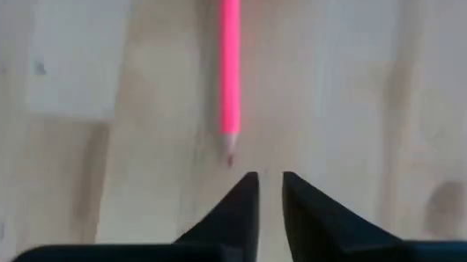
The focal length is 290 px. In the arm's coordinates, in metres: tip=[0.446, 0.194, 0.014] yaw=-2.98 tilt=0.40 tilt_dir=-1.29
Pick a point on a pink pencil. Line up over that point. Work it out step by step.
Pink pencil: pixel (230, 85)
Spot straight below the gripper: (274, 180)
Gap right in the picture ≈ -0.018 m
Gap up in the picture ≈ 0.039 m
Picture right, in the arm's axes = (cos(yaw), sin(yaw)) = (cos(-2.98), sin(-2.98)) = (-0.987, -0.161)
Picture up, in the arm's axes = (-sin(yaw), cos(yaw)) = (0.161, -0.987)
Move = gap right * picture right + gap up * picture up = -0.018 * (-0.987, -0.161) + 0.039 * (0.161, -0.987) = (0.024, -0.036) m
New position = tip + move = (0.446, 0.194) + (0.024, -0.036) = (0.470, 0.158) m
Distance to move = sqrt(0.024^2 + (-0.036)^2) = 0.043 m
Lined up already (within 0.02 m)? 0.043 >= 0.02, so no
